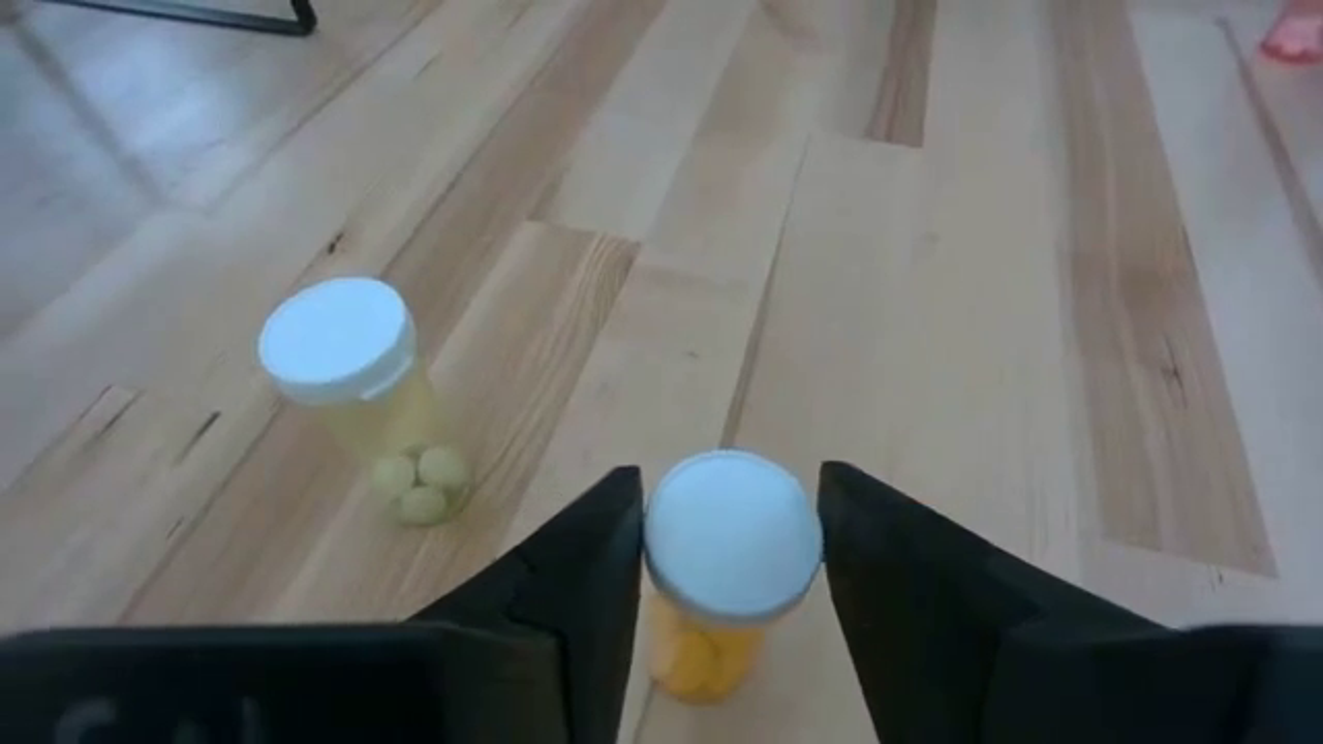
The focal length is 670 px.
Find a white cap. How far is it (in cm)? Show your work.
Location: (732, 528)
Edge pixels: (733, 451), (733, 623)
Size in the image = 623 - 451 = 172 px
Actual size ≈ 2.5 cm
Distance from the camera = focal length · actual size / size in the image = 670 · 2.5 / 172 = 9.7 cm
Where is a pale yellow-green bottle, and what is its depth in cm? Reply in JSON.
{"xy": [337, 344], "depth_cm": 12.0}
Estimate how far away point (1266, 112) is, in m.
0.27
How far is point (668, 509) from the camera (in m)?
0.10
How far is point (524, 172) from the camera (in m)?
0.25
